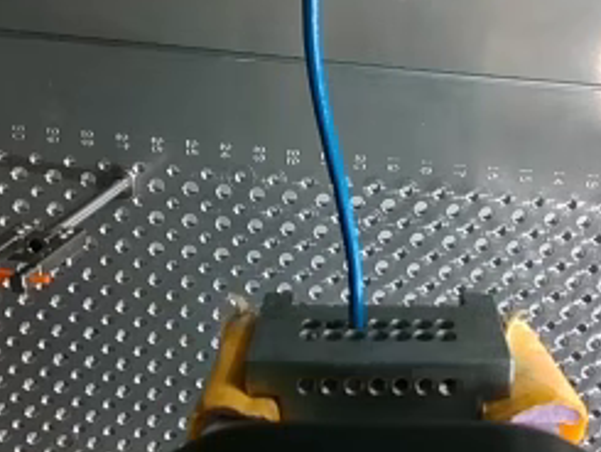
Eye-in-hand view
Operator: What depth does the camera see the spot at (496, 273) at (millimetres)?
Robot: Approximately 451 millimetres.
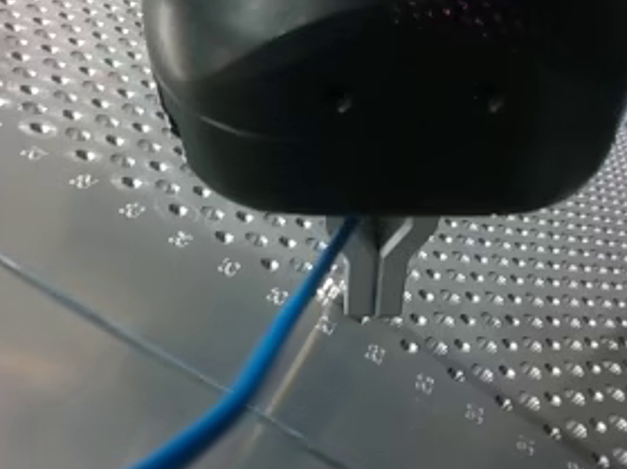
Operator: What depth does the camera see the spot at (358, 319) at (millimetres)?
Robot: Approximately 251 millimetres.
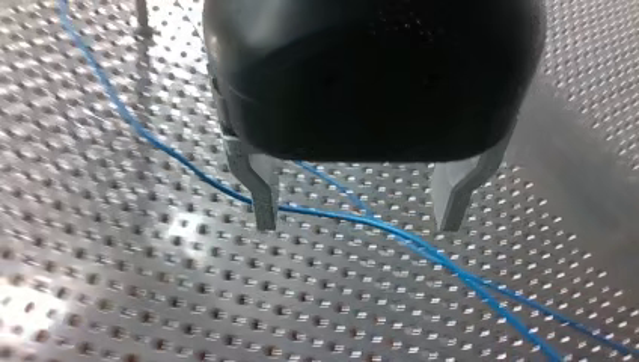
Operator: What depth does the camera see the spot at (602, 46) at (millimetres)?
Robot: Approximately 578 millimetres.
